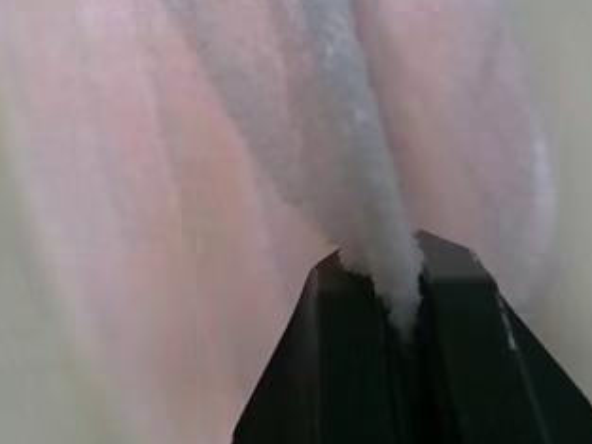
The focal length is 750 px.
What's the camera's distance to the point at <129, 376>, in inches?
5.6 inches.
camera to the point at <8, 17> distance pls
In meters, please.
0.149 meters.
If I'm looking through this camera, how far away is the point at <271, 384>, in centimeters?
6.7 centimeters.
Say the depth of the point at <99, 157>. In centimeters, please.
14.8 centimeters.
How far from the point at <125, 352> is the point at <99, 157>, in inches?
1.5 inches.
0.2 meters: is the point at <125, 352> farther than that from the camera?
Nope.
